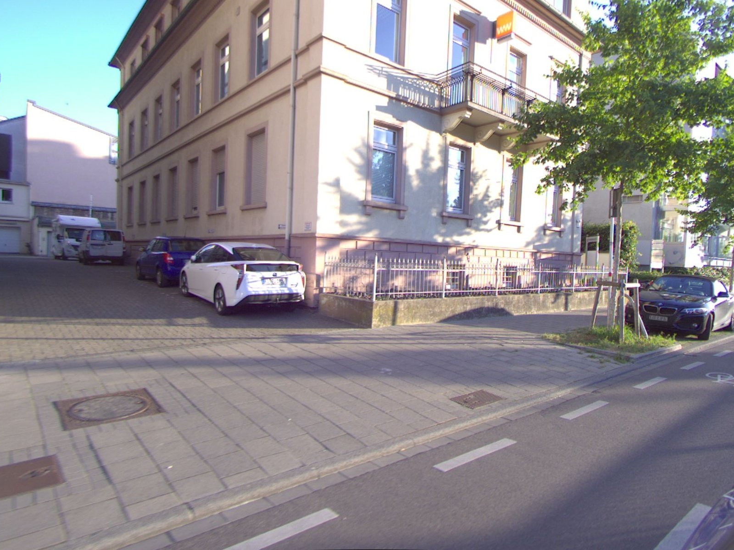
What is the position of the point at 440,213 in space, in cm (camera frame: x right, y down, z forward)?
(213, -171, 1309)

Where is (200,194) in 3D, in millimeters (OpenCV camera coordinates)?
(-6106, -2862, 16743)

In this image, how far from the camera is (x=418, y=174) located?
1245cm

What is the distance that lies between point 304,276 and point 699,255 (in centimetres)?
2389

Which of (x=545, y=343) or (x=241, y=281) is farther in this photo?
(x=241, y=281)

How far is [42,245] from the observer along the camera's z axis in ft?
131

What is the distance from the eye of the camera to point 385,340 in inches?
302

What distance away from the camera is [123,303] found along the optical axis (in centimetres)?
1017

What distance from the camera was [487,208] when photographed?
569 inches

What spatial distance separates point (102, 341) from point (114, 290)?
6.05 metres

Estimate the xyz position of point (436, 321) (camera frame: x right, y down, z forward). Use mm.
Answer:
(1495, 980, 9871)

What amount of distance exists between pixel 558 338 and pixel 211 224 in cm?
1198

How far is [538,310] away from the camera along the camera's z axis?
41.9 ft

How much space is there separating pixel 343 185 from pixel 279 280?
2.88 meters

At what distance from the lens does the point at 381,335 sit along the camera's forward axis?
811 centimetres

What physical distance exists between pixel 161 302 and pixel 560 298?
36.0ft

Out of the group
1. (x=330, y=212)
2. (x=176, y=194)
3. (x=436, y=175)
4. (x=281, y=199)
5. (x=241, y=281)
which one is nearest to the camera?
(x=241, y=281)

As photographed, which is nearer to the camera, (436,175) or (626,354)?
(626,354)

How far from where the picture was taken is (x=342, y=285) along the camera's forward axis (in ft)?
35.8

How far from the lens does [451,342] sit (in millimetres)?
7838

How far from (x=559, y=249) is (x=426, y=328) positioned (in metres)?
10.5

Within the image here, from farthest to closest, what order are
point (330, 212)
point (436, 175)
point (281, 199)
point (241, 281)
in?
point (436, 175) > point (281, 199) > point (330, 212) > point (241, 281)
